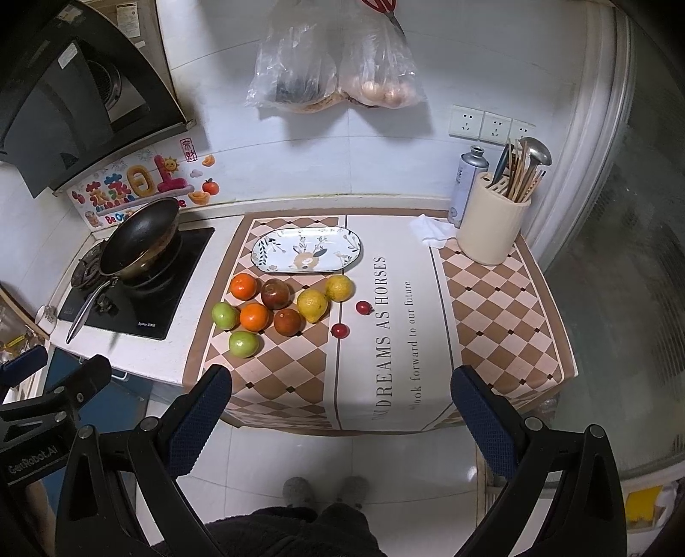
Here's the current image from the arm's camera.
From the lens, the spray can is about 55.0cm away.
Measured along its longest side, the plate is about 27.7cm.
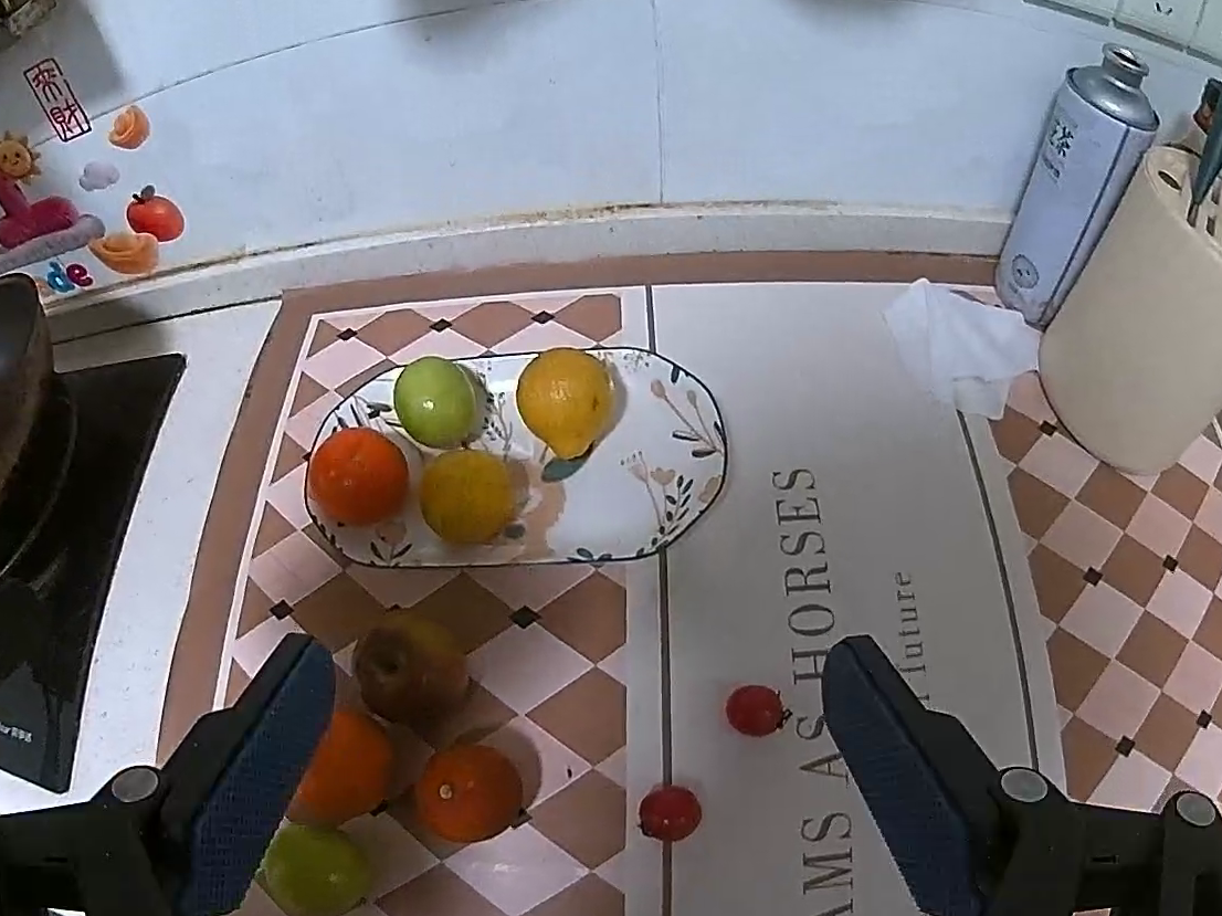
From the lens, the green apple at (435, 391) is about 42.6cm away.
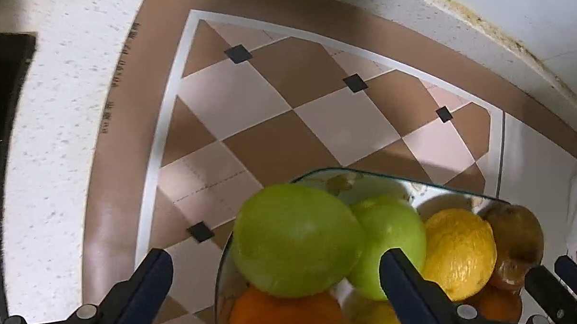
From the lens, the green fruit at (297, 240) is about 11.5cm away.
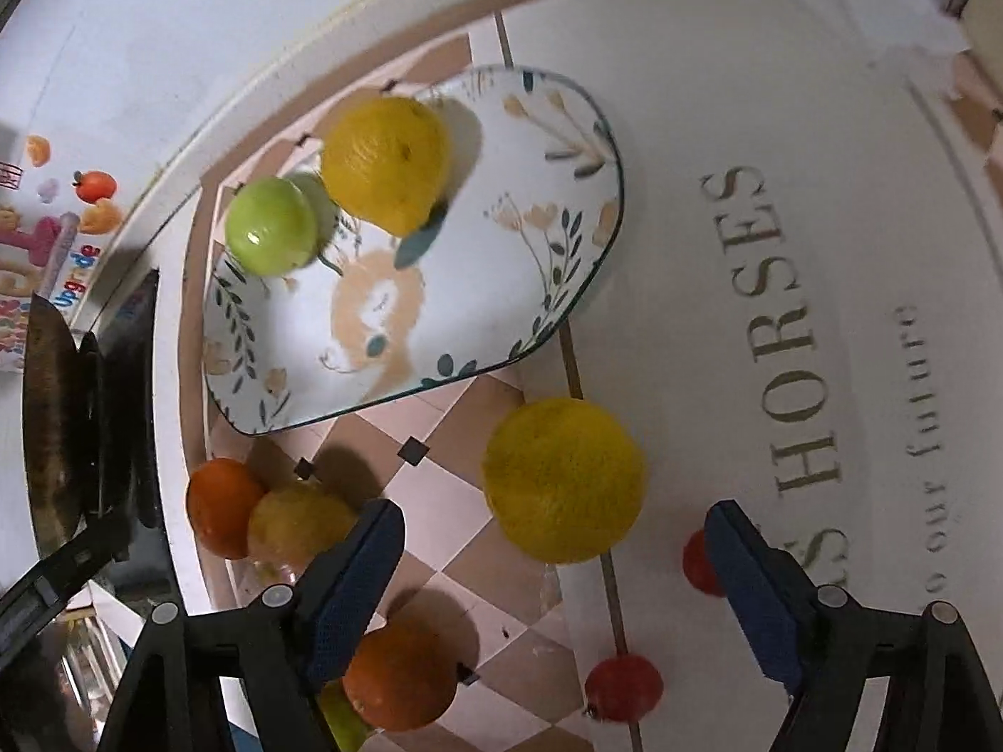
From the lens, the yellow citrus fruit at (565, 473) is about 13.2cm away.
